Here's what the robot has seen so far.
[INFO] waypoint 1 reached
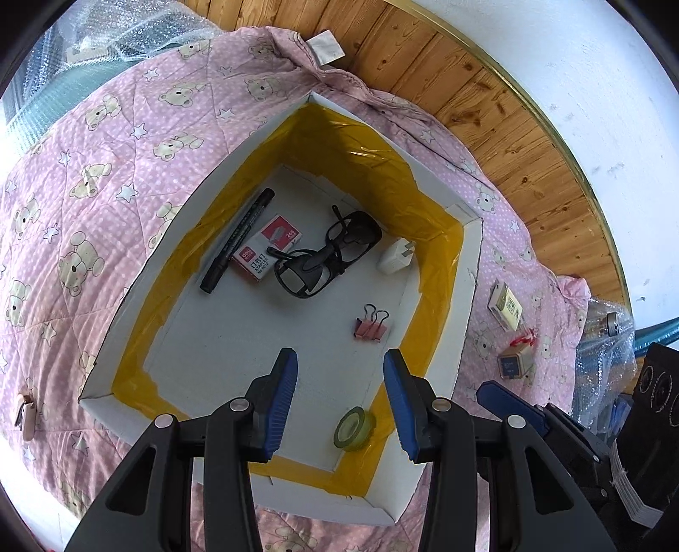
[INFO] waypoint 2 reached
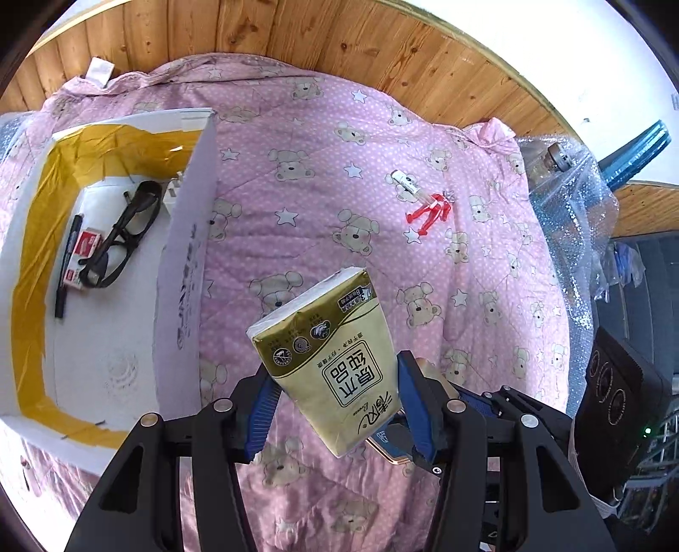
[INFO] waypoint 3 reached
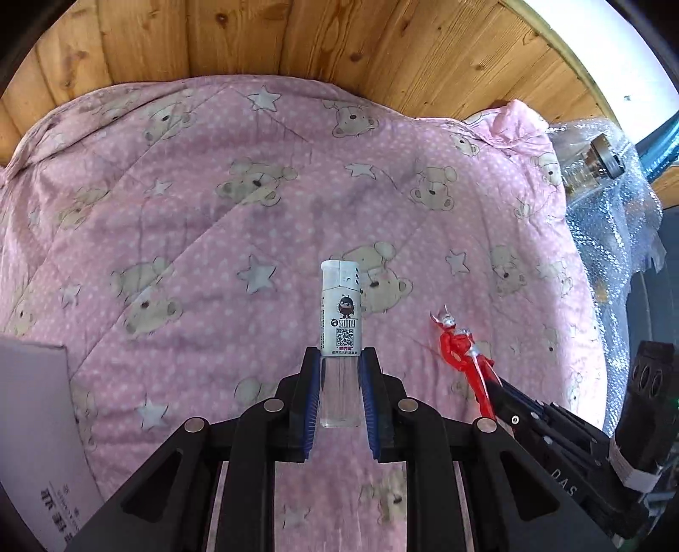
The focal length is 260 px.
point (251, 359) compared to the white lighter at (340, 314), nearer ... white lighter at (340, 314)
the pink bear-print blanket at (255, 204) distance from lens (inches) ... 7
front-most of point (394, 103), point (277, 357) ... point (277, 357)
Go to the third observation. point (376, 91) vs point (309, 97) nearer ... point (309, 97)
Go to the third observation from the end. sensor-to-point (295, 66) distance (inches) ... 14
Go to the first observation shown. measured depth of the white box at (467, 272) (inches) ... 9
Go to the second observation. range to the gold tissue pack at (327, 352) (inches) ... 4
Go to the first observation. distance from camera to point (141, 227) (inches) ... 8
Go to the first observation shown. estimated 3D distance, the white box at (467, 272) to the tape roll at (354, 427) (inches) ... 7
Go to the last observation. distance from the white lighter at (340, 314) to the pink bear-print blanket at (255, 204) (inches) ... 5
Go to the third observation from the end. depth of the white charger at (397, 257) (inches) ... 11
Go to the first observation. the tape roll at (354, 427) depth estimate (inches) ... 9
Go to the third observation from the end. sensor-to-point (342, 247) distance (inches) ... 11
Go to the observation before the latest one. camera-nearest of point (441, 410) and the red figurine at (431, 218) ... point (441, 410)
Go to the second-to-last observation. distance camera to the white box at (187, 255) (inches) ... 7
